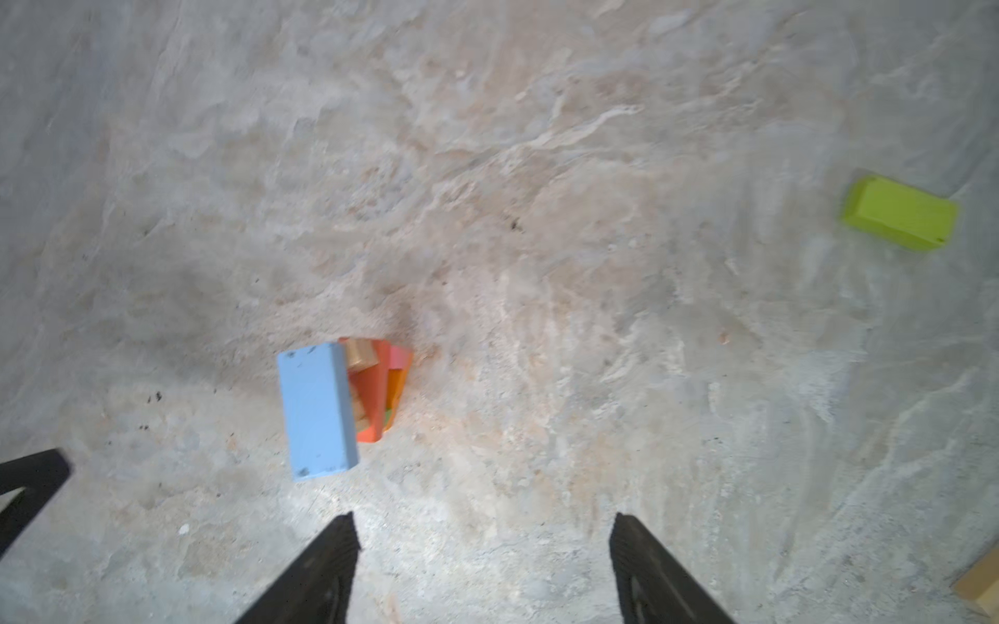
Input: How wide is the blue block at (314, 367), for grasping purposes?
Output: 3.2 cm
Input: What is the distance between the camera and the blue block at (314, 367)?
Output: Depth: 17.4 cm.
